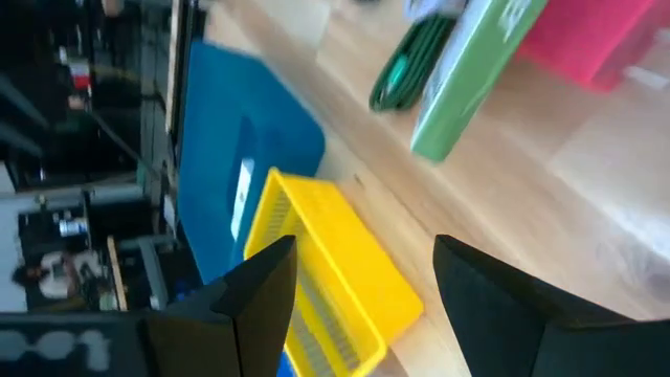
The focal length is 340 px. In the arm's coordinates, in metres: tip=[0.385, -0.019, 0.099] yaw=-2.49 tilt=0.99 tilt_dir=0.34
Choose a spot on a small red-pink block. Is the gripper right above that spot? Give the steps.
Small red-pink block: at (597, 42)
Going straight down, the gripper lands at: (529, 218)
Gap right in the picture ≈ 0.037 m
Gap up in the picture ≈ 0.068 m
Picture right, in the arm's axes = (cos(yaw), sin(yaw)) = (cos(-2.49), sin(-2.49)) = (-0.795, -0.606)
Picture up, in the arm's axes = (-sin(yaw), cos(yaw)) = (0.606, -0.795)
Move = gap right × picture right + gap up × picture up = 0.037 × (-0.795, -0.606) + 0.068 × (0.606, -0.795) = (0.012, -0.076) m
Target = tip + move = (0.385, -0.019) + (0.012, -0.076) = (0.397, -0.095) m
Distance to move = √(0.012² + (-0.076)²) = 0.077 m
Lined up (within 0.02 m)? 0.077 ≥ 0.02, so no
